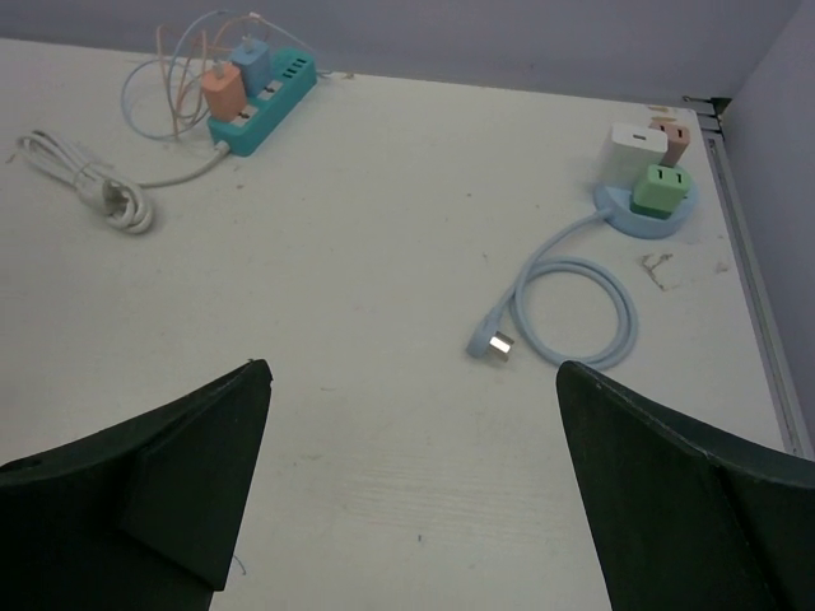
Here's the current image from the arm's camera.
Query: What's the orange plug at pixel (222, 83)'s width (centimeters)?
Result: About 3.9 cm, judging by the image.
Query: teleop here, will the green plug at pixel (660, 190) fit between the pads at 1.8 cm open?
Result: no
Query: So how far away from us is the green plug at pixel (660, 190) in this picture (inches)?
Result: The green plug at pixel (660, 190) sits about 18.7 in away.
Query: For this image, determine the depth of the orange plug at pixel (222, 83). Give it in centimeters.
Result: I'd estimate 51.1 cm.
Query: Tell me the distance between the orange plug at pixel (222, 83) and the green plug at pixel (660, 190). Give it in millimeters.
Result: My estimate is 451 mm.
